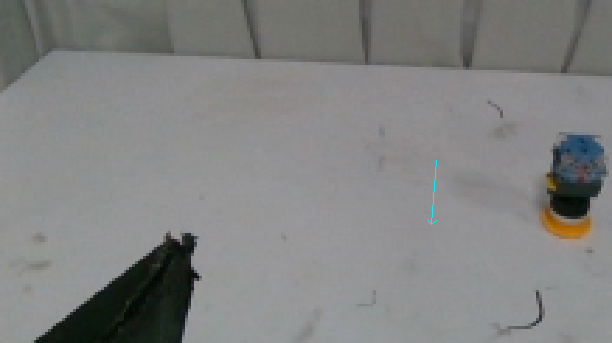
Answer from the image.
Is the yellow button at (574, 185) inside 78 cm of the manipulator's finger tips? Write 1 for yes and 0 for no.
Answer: 1
